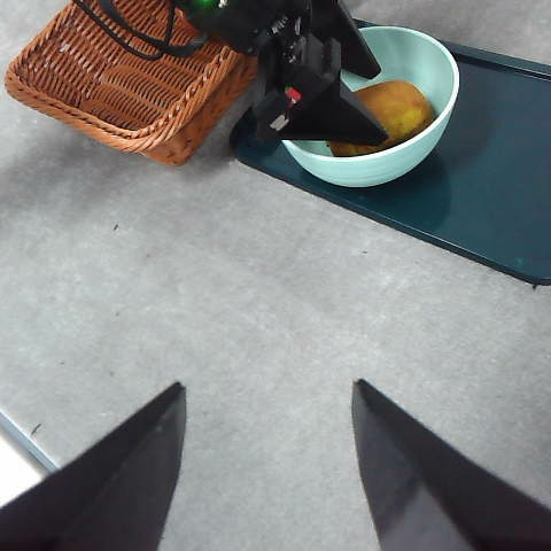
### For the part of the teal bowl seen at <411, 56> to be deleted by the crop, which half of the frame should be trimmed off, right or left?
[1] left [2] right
2

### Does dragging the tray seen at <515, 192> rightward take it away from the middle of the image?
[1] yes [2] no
1

